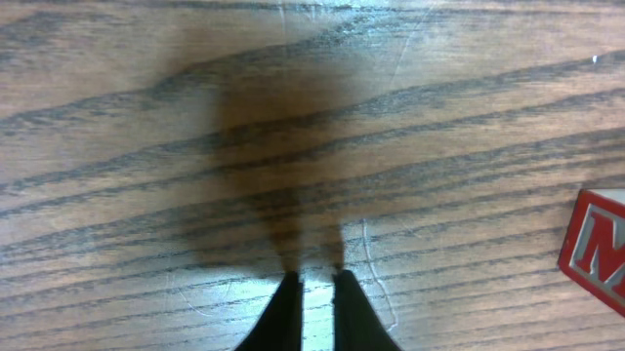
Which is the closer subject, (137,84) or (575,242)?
(137,84)

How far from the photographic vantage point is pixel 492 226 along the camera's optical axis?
0.326ft

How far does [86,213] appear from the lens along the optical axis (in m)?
0.09

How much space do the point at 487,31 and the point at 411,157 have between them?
0.121 ft

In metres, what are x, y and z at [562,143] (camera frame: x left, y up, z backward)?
(-0.073, 0.009, -0.092)

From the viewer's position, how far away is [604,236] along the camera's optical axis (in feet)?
0.30

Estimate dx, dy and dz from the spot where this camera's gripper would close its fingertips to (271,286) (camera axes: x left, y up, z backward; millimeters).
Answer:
(12, -1, -5)

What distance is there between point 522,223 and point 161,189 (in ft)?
0.36

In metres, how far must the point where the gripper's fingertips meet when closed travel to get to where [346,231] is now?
0.02

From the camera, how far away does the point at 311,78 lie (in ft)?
0.27

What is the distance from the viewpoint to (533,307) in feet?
0.37

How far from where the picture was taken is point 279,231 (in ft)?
0.31

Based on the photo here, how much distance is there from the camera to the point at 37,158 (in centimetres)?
8.2

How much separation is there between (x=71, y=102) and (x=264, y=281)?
0.235 feet

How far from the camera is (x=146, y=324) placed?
10.2 cm

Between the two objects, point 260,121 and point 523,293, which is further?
point 523,293

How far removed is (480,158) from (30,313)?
144mm

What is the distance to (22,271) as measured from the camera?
0.303 feet

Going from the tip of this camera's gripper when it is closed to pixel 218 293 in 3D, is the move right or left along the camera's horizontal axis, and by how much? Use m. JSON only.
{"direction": "left", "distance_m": 0.029}

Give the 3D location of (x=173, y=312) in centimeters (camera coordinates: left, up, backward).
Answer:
(4.5, -4.4, -10.1)

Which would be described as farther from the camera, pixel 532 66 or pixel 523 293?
pixel 523 293

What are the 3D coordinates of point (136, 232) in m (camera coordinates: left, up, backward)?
(0.051, -0.016, -0.091)

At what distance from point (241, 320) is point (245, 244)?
0.095 ft

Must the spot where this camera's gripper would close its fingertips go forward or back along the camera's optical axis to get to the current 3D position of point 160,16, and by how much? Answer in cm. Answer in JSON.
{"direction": "back", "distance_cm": 2.2}

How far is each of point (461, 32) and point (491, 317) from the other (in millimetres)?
96
